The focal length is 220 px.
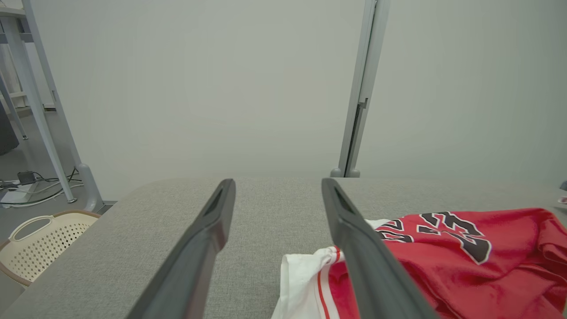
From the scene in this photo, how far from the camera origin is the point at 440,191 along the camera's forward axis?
45.6 cm

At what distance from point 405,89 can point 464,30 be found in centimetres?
23.6

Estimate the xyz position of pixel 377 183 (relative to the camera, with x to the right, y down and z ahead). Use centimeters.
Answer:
(21.4, 3.1, 48.7)

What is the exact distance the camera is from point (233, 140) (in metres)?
0.792

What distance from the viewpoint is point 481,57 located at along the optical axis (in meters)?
0.668

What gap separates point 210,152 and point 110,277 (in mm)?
594

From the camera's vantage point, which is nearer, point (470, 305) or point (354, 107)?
point (470, 305)

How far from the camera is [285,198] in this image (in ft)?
1.352

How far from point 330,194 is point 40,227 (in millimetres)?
1025

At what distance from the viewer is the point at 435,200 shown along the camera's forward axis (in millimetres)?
416

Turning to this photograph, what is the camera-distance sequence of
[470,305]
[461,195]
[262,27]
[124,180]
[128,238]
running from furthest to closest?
[124,180], [262,27], [461,195], [128,238], [470,305]

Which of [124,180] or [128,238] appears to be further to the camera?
[124,180]

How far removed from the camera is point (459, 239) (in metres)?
0.242

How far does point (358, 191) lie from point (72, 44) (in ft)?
3.068

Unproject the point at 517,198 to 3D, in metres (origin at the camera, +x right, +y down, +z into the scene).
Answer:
(0.506, 0.062, 0.442)

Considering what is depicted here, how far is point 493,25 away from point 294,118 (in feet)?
2.235

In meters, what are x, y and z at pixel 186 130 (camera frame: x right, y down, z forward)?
(-0.341, -0.141, 0.770)

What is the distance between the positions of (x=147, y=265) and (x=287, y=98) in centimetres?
61.6

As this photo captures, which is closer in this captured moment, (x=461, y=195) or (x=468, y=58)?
(x=461, y=195)

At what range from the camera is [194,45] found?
65.5cm

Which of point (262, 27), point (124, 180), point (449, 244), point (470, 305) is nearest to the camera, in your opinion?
point (470, 305)

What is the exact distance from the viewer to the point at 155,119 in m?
0.750

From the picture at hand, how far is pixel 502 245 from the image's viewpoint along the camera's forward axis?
0.806 ft
